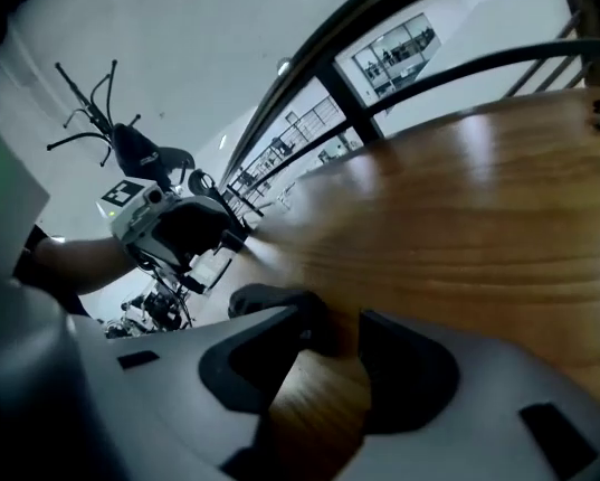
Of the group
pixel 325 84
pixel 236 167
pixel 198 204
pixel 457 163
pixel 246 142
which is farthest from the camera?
pixel 236 167

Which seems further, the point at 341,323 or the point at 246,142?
the point at 246,142

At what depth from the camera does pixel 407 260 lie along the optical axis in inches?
5.47

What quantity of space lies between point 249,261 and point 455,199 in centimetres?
45.1

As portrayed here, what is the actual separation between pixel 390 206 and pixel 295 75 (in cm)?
42.9

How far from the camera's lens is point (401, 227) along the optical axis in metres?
0.163

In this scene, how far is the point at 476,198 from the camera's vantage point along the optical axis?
107 mm

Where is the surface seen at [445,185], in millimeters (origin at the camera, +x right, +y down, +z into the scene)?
(161, -60, 142)

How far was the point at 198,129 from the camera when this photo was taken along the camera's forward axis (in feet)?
11.095

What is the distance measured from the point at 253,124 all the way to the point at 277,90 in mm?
220

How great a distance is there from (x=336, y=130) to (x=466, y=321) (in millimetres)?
540

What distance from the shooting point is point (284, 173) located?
5.243 meters

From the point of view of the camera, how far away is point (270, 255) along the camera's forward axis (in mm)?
379

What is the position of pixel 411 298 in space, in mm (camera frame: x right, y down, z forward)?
(89, 49, 118)

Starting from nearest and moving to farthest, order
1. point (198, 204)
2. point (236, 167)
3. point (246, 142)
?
1. point (198, 204)
2. point (246, 142)
3. point (236, 167)

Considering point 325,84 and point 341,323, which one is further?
point 325,84

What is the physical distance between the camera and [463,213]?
0.370 ft

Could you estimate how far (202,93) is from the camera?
2715mm

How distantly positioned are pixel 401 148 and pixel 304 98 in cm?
724.2

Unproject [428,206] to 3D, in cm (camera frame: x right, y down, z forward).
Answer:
(13.6, -3.5, 14.7)

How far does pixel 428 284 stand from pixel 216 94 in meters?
4.913

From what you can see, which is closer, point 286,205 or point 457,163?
point 457,163

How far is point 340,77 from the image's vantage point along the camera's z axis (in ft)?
0.973
